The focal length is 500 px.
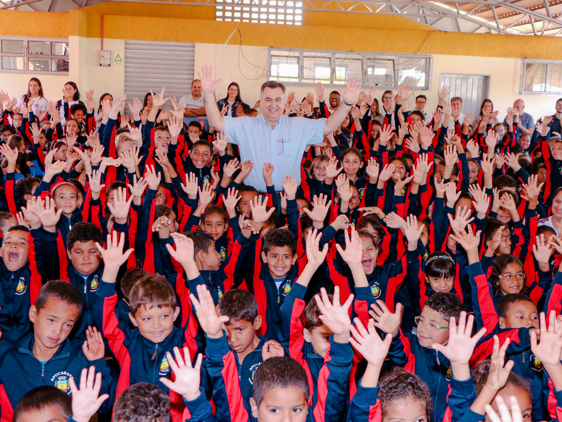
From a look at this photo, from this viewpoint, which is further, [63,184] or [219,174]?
[219,174]

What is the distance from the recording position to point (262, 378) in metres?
1.93

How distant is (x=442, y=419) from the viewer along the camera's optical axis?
2.30 m

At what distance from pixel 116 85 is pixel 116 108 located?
5.50m

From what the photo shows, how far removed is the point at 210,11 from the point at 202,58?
1.54 metres

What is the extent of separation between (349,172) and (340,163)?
0.33m

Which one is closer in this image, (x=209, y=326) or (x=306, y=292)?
(x=209, y=326)

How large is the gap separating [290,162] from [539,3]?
973 cm

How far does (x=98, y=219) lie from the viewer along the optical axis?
409 centimetres

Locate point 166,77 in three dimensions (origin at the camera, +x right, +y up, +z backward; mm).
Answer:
(-2396, 2813, -10627)

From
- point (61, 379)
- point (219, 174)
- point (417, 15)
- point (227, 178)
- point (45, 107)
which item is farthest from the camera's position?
point (417, 15)

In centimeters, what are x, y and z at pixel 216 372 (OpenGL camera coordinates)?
(-24, -61, -191)

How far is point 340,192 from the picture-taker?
3969mm

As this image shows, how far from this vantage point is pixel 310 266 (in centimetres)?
245

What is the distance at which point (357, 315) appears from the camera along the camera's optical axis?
2652 millimetres

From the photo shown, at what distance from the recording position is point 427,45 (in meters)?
11.1

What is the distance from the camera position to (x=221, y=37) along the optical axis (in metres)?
10.5

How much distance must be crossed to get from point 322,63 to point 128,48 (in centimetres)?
405

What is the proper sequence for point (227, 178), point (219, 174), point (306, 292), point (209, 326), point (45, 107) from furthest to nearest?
1. point (45, 107)
2. point (219, 174)
3. point (227, 178)
4. point (306, 292)
5. point (209, 326)

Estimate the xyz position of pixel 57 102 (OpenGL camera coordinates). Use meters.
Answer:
(-3.59, 1.74, -8.18)

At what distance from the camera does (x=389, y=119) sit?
7.87m

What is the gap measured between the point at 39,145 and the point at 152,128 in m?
2.38

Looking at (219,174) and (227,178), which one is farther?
(219,174)
